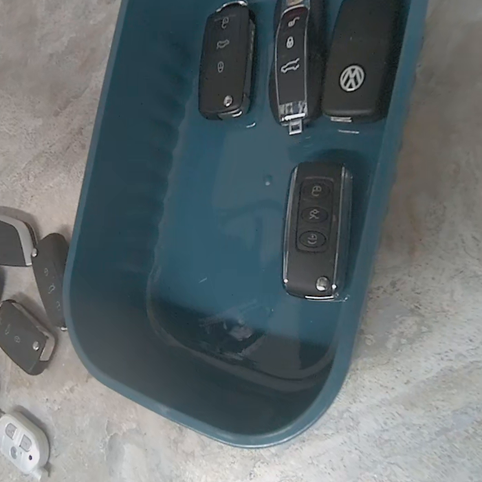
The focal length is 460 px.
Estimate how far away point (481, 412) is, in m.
0.21
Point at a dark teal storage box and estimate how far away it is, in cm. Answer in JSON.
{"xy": [189, 328], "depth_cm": 29.5}
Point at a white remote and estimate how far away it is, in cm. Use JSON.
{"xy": [19, 439], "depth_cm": 35.9}
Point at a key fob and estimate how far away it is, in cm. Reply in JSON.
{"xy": [368, 29], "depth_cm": 23.9}
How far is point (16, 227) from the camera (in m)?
0.39
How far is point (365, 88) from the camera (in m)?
0.24
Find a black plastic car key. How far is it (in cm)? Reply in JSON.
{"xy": [230, 27], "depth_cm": 28.4}
